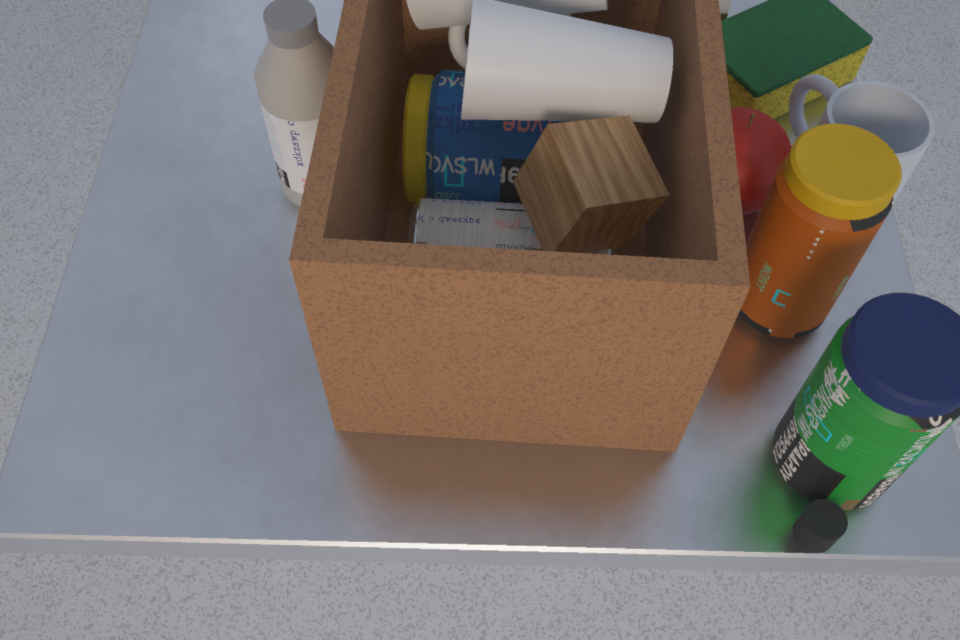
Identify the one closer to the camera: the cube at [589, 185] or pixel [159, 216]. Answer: The cube at [589, 185].
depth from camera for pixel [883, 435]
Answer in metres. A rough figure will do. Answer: 0.45m.
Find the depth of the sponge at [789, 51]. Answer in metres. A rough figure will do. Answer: 0.67m.
